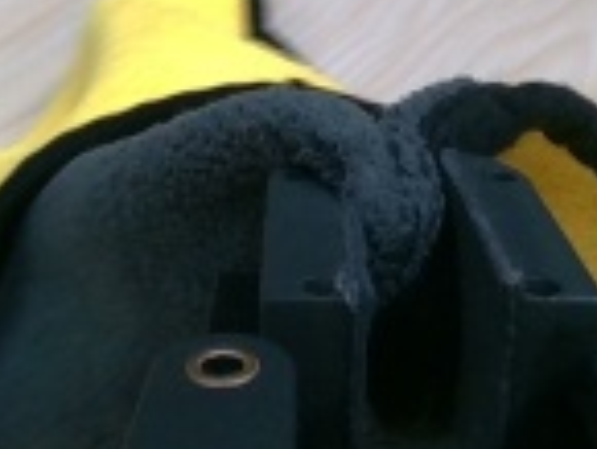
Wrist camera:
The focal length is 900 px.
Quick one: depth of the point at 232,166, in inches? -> 4.3 inches
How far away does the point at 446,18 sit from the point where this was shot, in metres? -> 0.355 metres
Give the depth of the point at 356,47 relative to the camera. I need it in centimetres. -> 33.8 centimetres
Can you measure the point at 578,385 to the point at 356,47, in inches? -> 10.8 inches
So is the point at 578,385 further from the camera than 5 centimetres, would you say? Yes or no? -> yes
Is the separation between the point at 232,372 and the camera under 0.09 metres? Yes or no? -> yes
